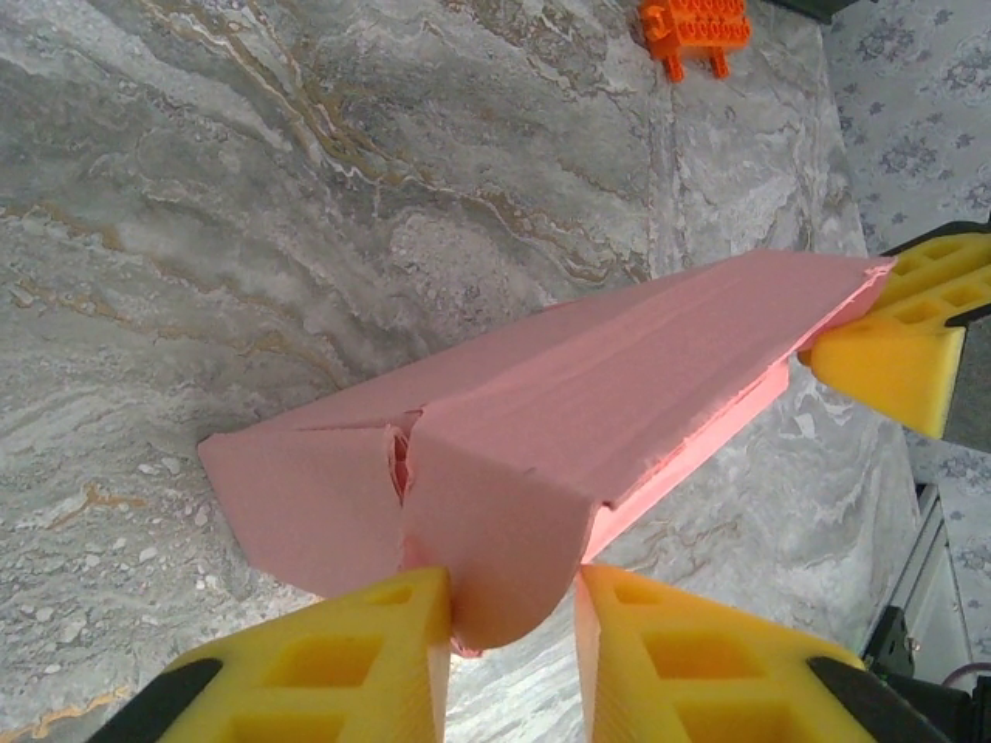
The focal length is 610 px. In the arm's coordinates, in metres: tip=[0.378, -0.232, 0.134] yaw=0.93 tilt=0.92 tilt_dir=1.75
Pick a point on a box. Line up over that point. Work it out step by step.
Box: at (620, 403)
Going straight down, the gripper lands at: (510, 600)
Offset right in the image ~ 0.021 m
Offset up in the image ~ 0.032 m
Image right, in the arm's axes = (cos(yaw), sin(yaw)) = (cos(0.93), sin(0.93)) = (0.598, 0.802)
Image up, in the arm's axes = (-sin(yaw), cos(yaw)) = (-0.802, 0.598)
Move = offset right * image right + offset up * image up = 0.021 * (0.598, 0.802) + 0.032 * (-0.802, 0.598) = (-0.013, 0.036) m
New position = tip + move = (0.378, -0.232) + (-0.013, 0.036) = (0.365, -0.196) m
Length of the move = sqrt((-0.013)**2 + 0.036**2) = 0.038 m
Lined up to begin with (within 0.02 m)? 0.038 >= 0.02, so no
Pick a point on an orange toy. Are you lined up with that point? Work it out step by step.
Orange toy: at (697, 28)
Going straight down, the gripper lands at: (510, 600)
Offset right in the image ~ 0.225 m
Offset up in the image ~ 0.275 m
Image right, in the arm's axes = (cos(yaw), sin(yaw)) = (cos(0.93), sin(0.93)) = (0.598, 0.802)
Image up, in the arm's axes = (-sin(yaw), cos(yaw)) = (-0.802, 0.598)
Move = offset right * image right + offset up * image up = 0.225 * (0.598, 0.802) + 0.275 * (-0.802, 0.598) = (-0.086, 0.345) m
New position = tip + move = (0.378, -0.232) + (-0.086, 0.345) = (0.292, 0.113) m
Length of the move = sqrt((-0.086)**2 + 0.345**2) = 0.356 m
Lined up (within 0.02 m)? 0.356 >= 0.02, so no
